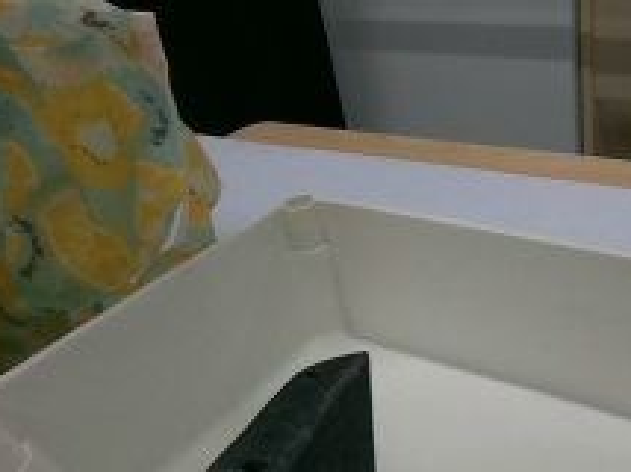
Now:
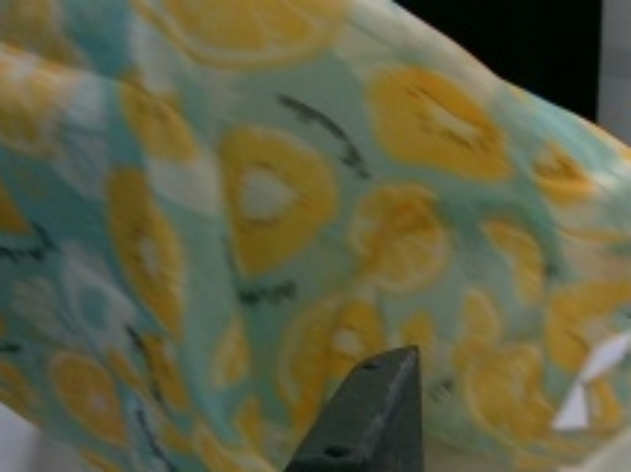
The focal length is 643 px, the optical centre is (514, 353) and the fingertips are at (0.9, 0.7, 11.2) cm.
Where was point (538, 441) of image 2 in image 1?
[126, 277]
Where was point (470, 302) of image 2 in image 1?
[6, 152]
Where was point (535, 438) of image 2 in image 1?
[124, 275]
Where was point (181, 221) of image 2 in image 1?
out of view
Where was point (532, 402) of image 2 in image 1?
[99, 236]
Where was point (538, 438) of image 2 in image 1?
[125, 274]
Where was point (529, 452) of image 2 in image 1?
[120, 289]
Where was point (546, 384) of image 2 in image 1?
[92, 208]
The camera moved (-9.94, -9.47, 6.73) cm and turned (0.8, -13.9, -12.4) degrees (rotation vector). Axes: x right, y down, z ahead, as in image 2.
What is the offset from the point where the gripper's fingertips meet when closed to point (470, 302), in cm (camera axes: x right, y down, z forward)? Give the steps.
Match in image 1: (6, 152)
Lens distortion: small
Corrected for the turn = (6, 152) rotated by (-0.8, 13.9, 12.4) degrees = (267, 113)
Shift in x = 267 − 470 = -203 px
Pixels from centre = 267 − 514 = -247 px
Depth = (focal length × move right − pixels from centre × move ahead) / shift = (643 × (-9.94) − (-247) × 6.73) / (-203) = (-6391.42 − (-1662.31)) / (-203) = -4729.11 / (-203) = 23.3 cm
Right of the camera = (x − centre x) × depth / focal length = (470 − 514) × 23.3 / 643 = -1.6 cm
Down from the camera = (y − centre y) × depth / focal length = (302 − 353) × 23.3 / 643 = -1.8 cm
Offset = (right, down, depth) − fingertips = (-1.6, -1.8, 23.3) − (0.9, 0.7, 11.2) = (-2.5, -2.5, 12.1) cm
Would the fingertips close on that exact spot? no
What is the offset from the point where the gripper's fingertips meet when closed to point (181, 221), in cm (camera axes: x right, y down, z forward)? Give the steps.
Match in image 1: out of view, so can't triangulate
Depth by eye ≈ 18.1 cm
Right of the camera = (x − centre x) × depth / focal length = (181 − 514) × 18.1 / 643 = -9.4 cm
Down from the camera = (y − centre y) × depth / focal length = (221 − 353) × 18.1 / 643 = -3.7 cm
Offset = (right, down, depth) − fingertips = (-9.4, -3.7, 18.1) − (0.9, 0.7, 11.2) = (-10.3, -4.4, 6.9) cm
Would the fingertips close on that exact spot? no
